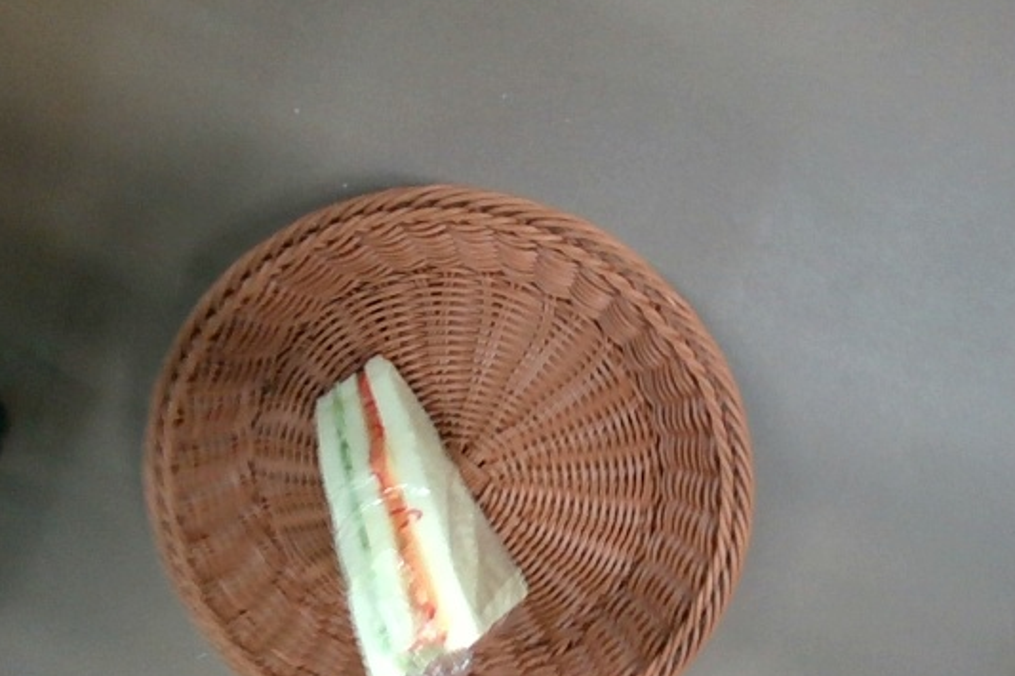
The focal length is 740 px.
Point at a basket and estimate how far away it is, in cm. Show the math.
Pixel: (648, 417)
Edges: (219, 647), (682, 300)
Apparent size = sqrt((682 - 219)^2 + (647 - 300)^2) = 579 px
Physical size: about 28.6 cm
Distance = focal length * physical size / apparent size = 740 * 28.6 / 579 = 36.6 cm
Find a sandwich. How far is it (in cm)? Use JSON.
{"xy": [410, 532], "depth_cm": 31.3}
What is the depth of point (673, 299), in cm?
32.5
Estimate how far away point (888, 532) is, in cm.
40.8
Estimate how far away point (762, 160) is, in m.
0.367
